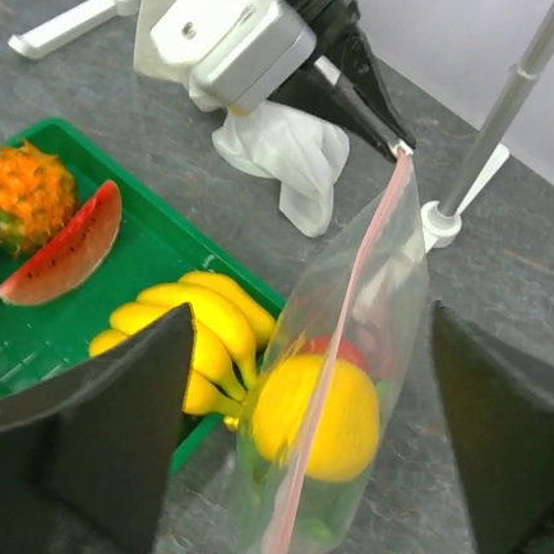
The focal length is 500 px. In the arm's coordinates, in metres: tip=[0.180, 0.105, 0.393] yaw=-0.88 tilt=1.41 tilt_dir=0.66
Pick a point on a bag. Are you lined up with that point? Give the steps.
Bag: at (404, 267)
Going straight down, the gripper lands at: (260, 431)
Error right in the image: about 0.074 m
Error up in the image: about 0.084 m
Image right, in the arm's axes = (cos(yaw), sin(yaw)) = (cos(-0.88), sin(-0.88)) = (0.637, -0.771)
Image up, in the arm's axes = (-sin(yaw), cos(yaw)) = (0.771, 0.637)
Move = error right * image right + error up * image up = 0.074 * (0.637, -0.771) + 0.084 * (0.771, 0.637) = (0.112, -0.004) m
Goal = tip + move = (0.180, 0.105) + (0.112, -0.004) = (0.292, 0.101) m
Distance to move = sqrt(0.112^2 + (-0.004)^2) = 0.112 m
Lined up (within 0.02 m)? 0.112 >= 0.02, so no
